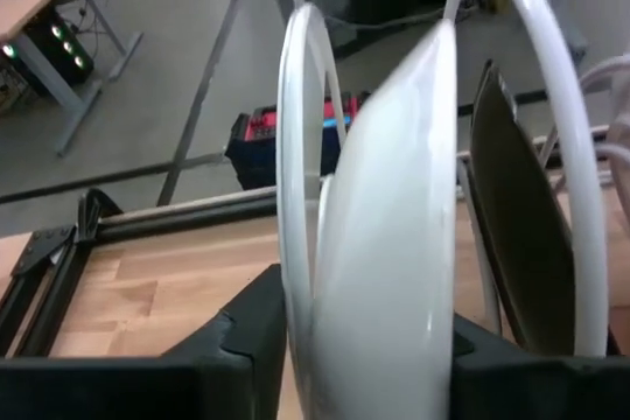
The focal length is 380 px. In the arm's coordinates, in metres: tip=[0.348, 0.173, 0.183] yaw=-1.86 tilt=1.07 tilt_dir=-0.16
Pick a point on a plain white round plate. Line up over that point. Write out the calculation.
Plain white round plate: at (392, 233)
Spot straight below the gripper: (325, 279)
Gap right in the picture ≈ 0.017 m
Gap up in the picture ≈ -0.013 m (measured parallel to the ground, though from here the point appears above the landing spot)
Picture right, in the arm's axes = (cos(yaw), sin(yaw)) = (cos(-1.86), sin(-1.86)) = (-0.285, -0.958)
Picture up, in the arm's axes = (-sin(yaw), cos(yaw)) = (0.958, -0.285)
Move = gap right * picture right + gap up * picture up = 0.017 * (-0.285, -0.958) + (-0.013) * (0.958, -0.285) = (-0.017, -0.013) m
New position = tip + move = (0.348, 0.173) + (-0.017, -0.013) = (0.331, 0.160) m
Length of the move = sqrt((-0.017)^2 + (-0.013)^2) = 0.021 m
Already lined up (within 0.02 m)? 0.021 >= 0.02, so no
